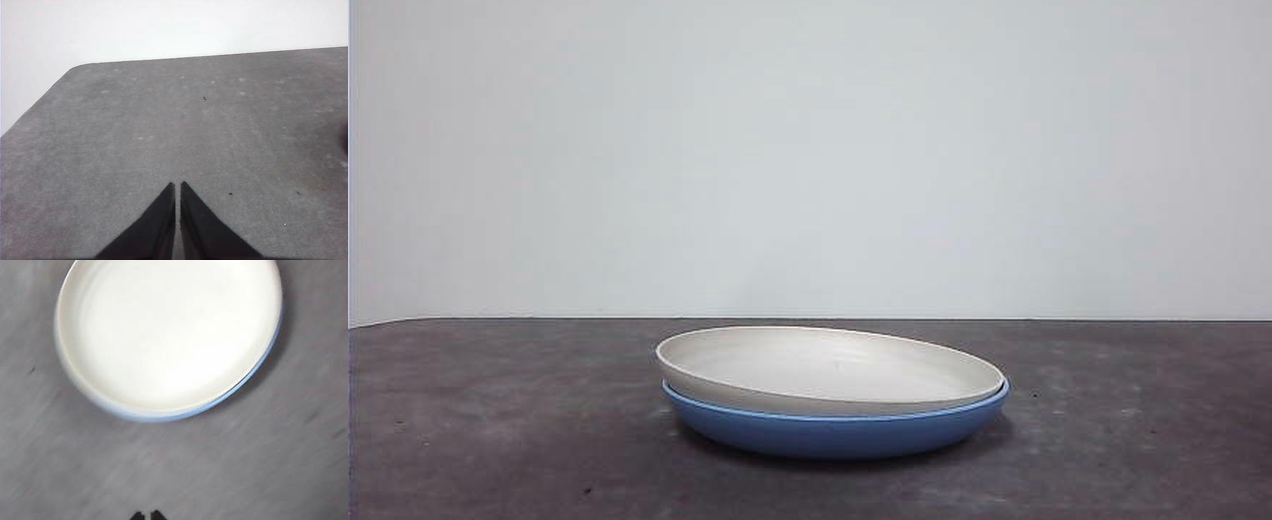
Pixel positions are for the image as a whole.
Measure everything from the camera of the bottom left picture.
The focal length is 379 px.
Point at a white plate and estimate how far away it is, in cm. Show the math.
Location: (169, 316)
Endpoints: (54, 326), (279, 326)
Span in pixels = 279 - 54 = 225 px
Actual span ≈ 20.7 cm
Depth = focal length · actual span / span in pixels = 379 · 20.7 / 225 = 34.9 cm
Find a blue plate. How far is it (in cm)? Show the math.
Location: (163, 413)
Endpoints: (54, 327), (279, 327)
Span in pixels = 279 - 54 = 225 px
Actual span ≈ 20.7 cm
Depth = focal length · actual span / span in pixels = 379 · 20.7 / 225 = 34.9 cm
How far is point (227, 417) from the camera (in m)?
0.34
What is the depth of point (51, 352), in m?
0.40
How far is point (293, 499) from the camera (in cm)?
30.5
